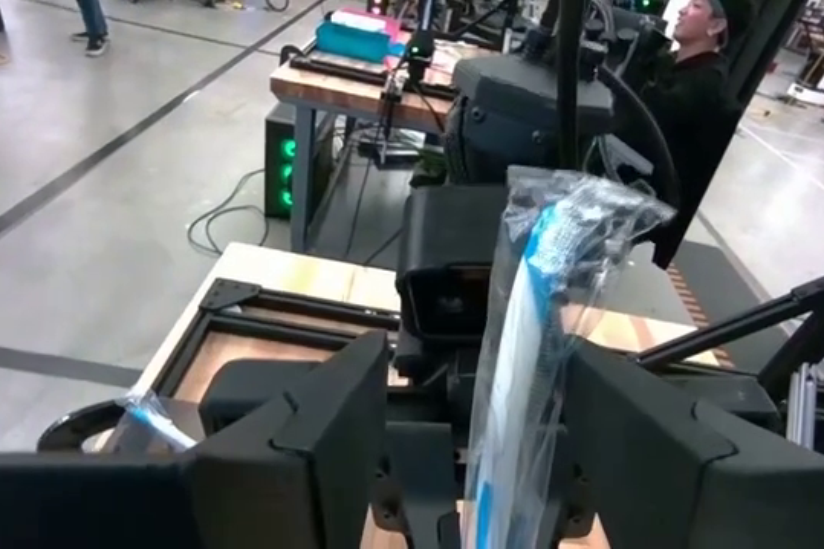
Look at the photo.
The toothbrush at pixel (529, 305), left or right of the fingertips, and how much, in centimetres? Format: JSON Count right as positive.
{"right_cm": 0.9}
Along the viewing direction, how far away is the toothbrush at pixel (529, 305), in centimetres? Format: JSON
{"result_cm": 9.5}
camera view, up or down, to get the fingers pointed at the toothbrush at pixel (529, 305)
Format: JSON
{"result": "up"}
